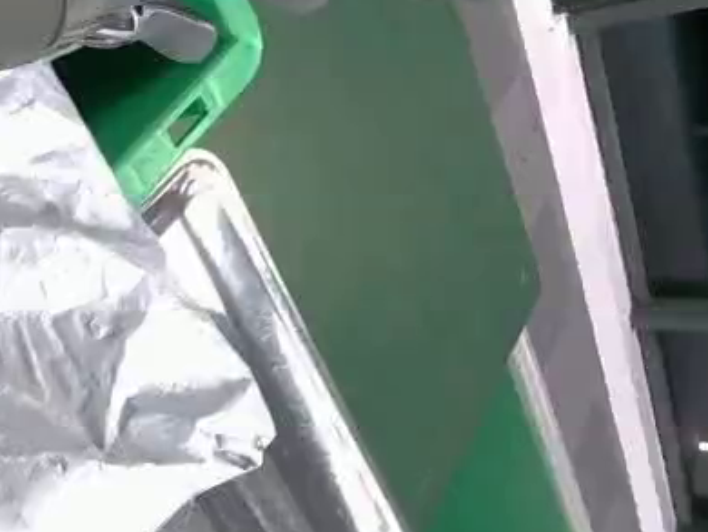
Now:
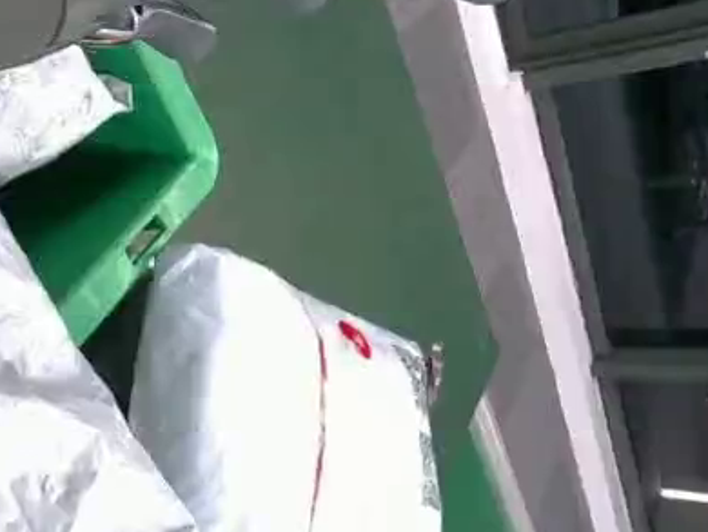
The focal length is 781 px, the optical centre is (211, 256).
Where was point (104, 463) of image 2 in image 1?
[150, 308]
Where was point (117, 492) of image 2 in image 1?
[163, 338]
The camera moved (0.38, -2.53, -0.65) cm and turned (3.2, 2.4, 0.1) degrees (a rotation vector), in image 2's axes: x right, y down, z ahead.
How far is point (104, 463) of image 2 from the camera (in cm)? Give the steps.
Match in image 1: (150, 308)
Lens distortion: small
Without the rotation = (150, 308) rotated by (-3.2, -2.4, -0.1) degrees = (117, 352)
Disparity in y = 352 - 463 = -111 px
Pixels from centre = 352 - 256 = 96 px
Depth = (focal length · move down - pixels from centre · move ahead) / disparity = (781 · (-2.53) - 96 · (-0.65)) / (-111) = (-1975.93 - (-62.4)) / (-111) = -1913.53 / (-111) = 17.2 cm
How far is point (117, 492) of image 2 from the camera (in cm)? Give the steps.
Match in image 1: (163, 338)
Lens distortion: small
Without the rotation = (163, 338) rotated by (-3.2, -2.4, -0.1) degrees = (130, 383)
Disparity in y = 383 - 492 = -109 px
Pixels from centre = 383 - 256 = 127 px
Depth = (focal length · move down - pixels from centre · move ahead) / disparity = (781 · (-2.53) - 127 · (-0.65)) / (-109) = (-1975.93 - (-82.55)) / (-109) = -1893.38 / (-109) = 17.4 cm
